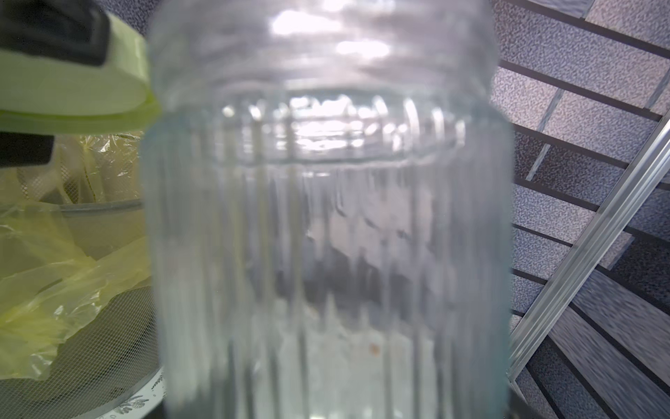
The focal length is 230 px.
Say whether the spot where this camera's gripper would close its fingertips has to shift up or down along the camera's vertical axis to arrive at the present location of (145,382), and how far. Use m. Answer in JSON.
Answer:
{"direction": "down", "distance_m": 0.167}

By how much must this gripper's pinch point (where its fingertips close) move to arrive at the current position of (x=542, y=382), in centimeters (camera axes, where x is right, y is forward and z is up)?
(45.5, 42.6, -30.6)

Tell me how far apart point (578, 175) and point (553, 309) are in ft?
0.919

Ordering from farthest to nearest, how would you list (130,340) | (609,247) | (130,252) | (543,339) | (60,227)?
(543,339), (609,247), (130,340), (130,252), (60,227)

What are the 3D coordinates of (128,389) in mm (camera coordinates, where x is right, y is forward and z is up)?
(-275, 306, -217)

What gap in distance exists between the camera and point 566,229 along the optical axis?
504mm

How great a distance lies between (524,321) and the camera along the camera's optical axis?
22.49 inches

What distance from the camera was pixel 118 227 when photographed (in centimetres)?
19.9

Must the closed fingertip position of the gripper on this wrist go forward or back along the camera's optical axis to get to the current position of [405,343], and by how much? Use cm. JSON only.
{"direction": "back", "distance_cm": 5.1}

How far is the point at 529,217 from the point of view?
1.655 ft

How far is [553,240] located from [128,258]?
2.385 ft

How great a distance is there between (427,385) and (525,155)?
0.570 metres

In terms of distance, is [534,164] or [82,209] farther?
[534,164]

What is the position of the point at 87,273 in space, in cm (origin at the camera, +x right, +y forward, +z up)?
(-19.4, 18.1, -4.5)

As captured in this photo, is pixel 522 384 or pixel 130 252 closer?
pixel 130 252

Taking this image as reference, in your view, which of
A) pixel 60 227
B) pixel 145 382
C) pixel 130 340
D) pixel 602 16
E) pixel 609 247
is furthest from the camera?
pixel 609 247

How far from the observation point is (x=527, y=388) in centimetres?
55.2

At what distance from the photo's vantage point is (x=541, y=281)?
546 mm

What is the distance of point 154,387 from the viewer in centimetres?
31.8

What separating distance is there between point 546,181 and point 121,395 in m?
0.778

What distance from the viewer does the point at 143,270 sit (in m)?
0.214

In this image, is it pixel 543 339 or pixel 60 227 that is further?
pixel 543 339

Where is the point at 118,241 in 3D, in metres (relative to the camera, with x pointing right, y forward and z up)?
(-0.190, 0.202, -0.025)

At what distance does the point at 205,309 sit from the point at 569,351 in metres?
0.717

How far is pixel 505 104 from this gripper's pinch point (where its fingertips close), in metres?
0.529

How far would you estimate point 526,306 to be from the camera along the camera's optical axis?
22.38 inches

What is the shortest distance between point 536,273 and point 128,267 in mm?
730
